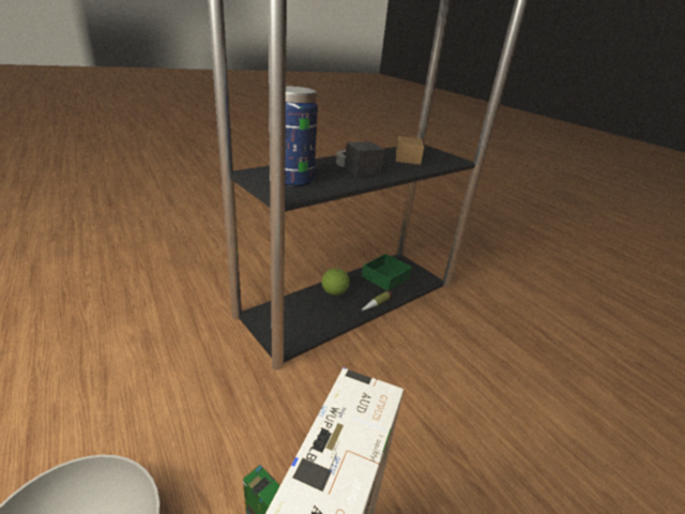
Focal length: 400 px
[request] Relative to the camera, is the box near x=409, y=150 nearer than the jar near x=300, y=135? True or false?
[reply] false
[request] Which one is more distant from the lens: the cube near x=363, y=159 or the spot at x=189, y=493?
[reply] cube near x=363, y=159
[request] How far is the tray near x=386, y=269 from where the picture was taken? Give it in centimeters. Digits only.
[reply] 104.1
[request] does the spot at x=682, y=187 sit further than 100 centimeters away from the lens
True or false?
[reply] true
